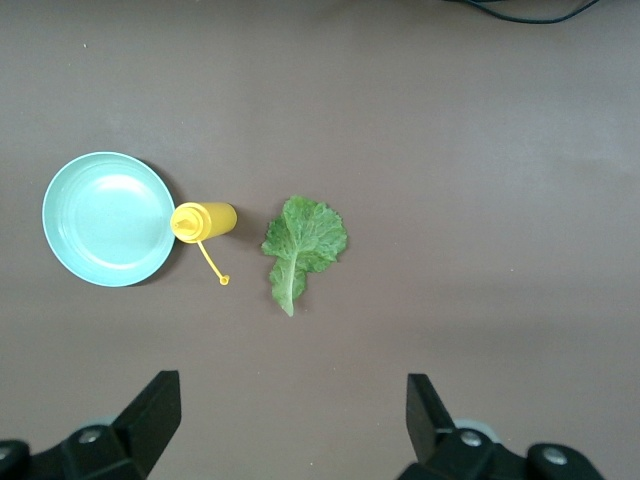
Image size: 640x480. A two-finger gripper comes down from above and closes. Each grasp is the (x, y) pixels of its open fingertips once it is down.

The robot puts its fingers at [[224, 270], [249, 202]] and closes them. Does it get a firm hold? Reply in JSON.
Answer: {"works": false, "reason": "misses"}

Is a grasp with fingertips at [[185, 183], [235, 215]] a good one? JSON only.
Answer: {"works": false, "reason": "misses"}

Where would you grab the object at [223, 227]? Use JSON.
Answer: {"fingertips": [[170, 207], [220, 239]]}

